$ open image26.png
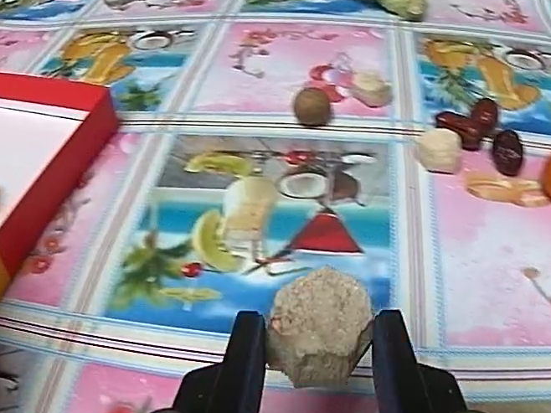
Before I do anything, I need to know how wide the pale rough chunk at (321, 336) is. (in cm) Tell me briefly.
2.3 centimetres or so.
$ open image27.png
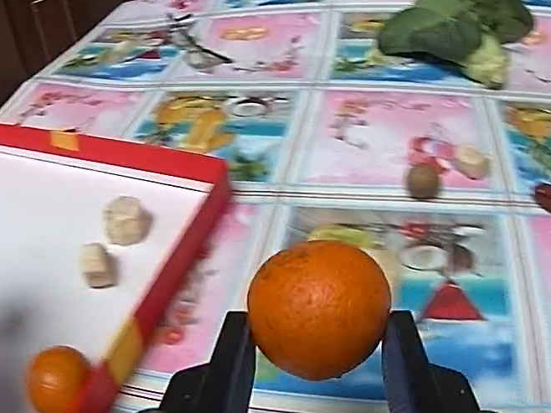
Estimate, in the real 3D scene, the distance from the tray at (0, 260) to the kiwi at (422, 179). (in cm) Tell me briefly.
Close to 25.5 centimetres.
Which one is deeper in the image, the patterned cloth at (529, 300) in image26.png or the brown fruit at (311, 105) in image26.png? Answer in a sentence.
The brown fruit, it's more distant.
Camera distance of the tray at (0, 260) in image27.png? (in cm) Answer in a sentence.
The camera is 26.4 centimetres from the tray at (0, 260) in image27.png.
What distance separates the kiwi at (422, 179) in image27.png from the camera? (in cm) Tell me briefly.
Close to 29.3 centimetres.
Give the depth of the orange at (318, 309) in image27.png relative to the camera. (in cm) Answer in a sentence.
The camera is 10.9 centimetres from the orange at (318, 309) in image27.png.
